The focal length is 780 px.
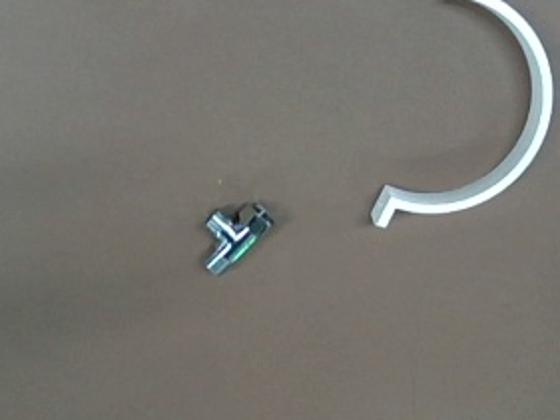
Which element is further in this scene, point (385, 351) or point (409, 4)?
point (385, 351)

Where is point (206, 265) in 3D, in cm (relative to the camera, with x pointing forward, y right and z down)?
(57.8, -5.5, 4.1)

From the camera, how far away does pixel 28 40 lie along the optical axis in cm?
53.3

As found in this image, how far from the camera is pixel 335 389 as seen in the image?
1.995ft

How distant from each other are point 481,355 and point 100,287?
294mm

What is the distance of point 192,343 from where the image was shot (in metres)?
0.596

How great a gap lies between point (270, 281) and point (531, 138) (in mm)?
215

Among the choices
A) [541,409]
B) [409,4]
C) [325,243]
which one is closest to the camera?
[409,4]

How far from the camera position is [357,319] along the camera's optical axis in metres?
0.593

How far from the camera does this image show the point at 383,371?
0.605 meters

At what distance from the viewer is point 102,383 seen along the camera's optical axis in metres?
0.604

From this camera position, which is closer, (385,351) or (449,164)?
(449,164)

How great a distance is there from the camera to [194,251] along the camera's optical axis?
0.576 metres

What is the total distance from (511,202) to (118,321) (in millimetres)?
306

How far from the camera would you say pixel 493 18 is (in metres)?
0.533

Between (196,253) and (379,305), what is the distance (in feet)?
0.470

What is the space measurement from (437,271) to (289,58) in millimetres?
193

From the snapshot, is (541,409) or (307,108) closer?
(307,108)

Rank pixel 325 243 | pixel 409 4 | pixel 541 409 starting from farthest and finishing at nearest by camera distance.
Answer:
pixel 541 409, pixel 325 243, pixel 409 4

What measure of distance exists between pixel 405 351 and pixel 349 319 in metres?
0.051

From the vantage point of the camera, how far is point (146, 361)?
1.967ft

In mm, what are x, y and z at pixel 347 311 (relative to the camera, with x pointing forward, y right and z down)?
(591, 51, 76)

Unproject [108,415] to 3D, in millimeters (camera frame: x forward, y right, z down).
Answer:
(611, -134, 159)
